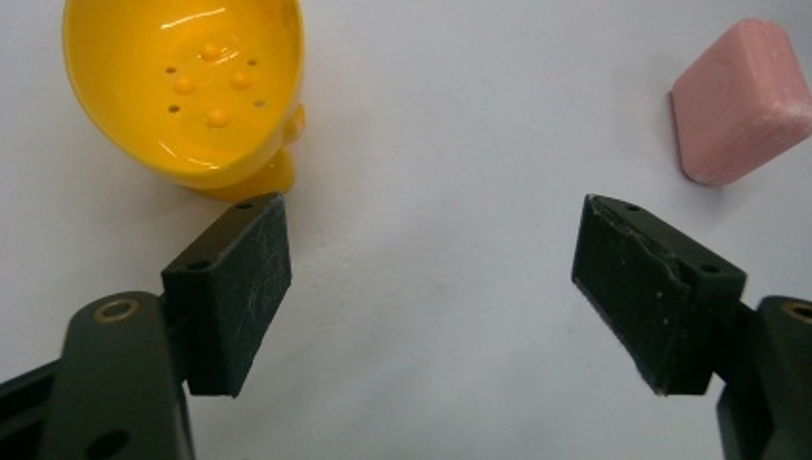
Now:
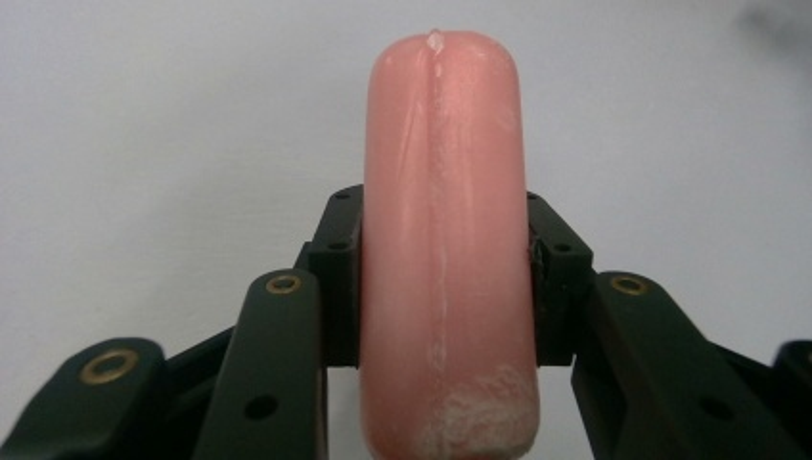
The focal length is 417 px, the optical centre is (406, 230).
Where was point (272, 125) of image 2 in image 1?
[606, 46]
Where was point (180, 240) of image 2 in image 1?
[562, 78]
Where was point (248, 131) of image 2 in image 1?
[593, 44]
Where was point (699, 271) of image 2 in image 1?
out of view
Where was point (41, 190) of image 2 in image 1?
[489, 32]
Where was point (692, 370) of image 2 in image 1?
on the gripper
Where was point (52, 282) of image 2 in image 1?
[498, 71]
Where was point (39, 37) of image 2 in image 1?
out of view
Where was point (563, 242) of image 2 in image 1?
on the gripper
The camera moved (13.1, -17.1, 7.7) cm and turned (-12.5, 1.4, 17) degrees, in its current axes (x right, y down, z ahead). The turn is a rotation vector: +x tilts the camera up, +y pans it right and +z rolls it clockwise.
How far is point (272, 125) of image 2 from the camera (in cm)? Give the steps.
Same point in image 1: (606, 46)
Lens distortion: small
Without the rotation = (606, 46) rotated by (12.5, -1.4, -17) degrees = (537, -132)
Shift in x = 537 - 272 = 265 px
Pixels from centre = 537 - 406 = 131 px
Depth = (focal length × move right - pixels from centre × move ahead) / shift = (417 × 13.1 - 131 × 7.7) / 265 = (5462.7 - 1008.7) / 265 = 4454 / 265 = 16.8 cm
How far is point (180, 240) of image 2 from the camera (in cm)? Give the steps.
Same point in image 1: (562, 78)
Lens distortion: small
Without the rotation = (562, 78) rotated by (12.5, -1.4, -17) degrees = (498, -77)
Shift in x = 498 - 180 = 318 px
Pixels from centre = 498 - 406 = 92 px
Depth = (focal length × move right - pixels from centre × move ahead) / shift = (417 × 13.1 - 92 × 7.7) / 318 = (5462.7 - 708.4) / 318 = 4754.3 / 318 = 15.0 cm
